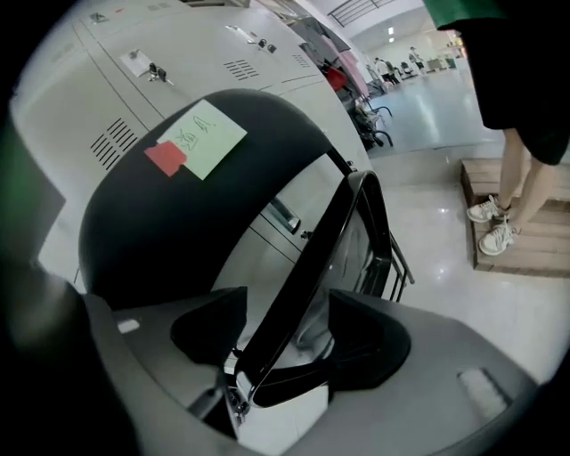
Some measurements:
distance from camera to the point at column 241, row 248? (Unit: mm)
about 219 millimeters
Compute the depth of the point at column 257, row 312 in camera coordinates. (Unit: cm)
about 24.1 centimeters
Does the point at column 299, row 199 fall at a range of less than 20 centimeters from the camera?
no
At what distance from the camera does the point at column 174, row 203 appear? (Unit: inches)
about 4.8 inches
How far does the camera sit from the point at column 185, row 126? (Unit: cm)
about 11.8 centimeters
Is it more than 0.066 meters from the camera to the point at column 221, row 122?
yes
